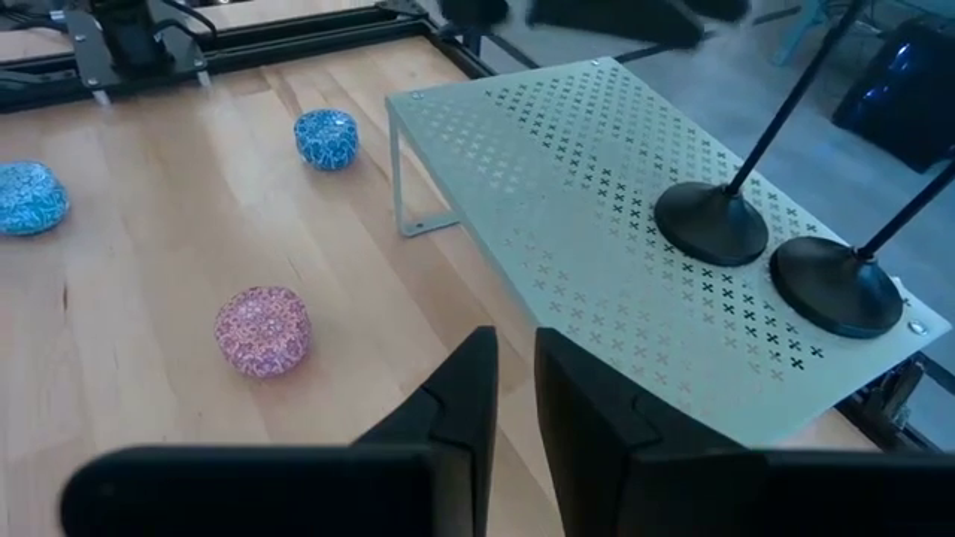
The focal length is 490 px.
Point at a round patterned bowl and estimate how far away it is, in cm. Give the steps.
Location: (263, 327)
Edge pixels: (249, 289), (277, 374)
Span in pixels = √((277 − 249)² + (374 − 289)²) = 89 px
Real span ≈ 6.5 cm
Distance = focal length × real span / span in pixels = 490 × 6.5 / 89 = 35.8 cm
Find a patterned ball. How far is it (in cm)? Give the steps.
Location: (35, 202)
Edge pixels: (35, 163), (35, 233)
Span in pixels = 233 − 163 = 70 px
Real span ≈ 6.0 cm
Distance = focal length × real span / span in pixels = 490 × 6.0 / 70 = 42.0 cm
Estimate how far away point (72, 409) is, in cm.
32.5
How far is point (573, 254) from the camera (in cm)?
27.8
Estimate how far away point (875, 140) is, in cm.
221.3
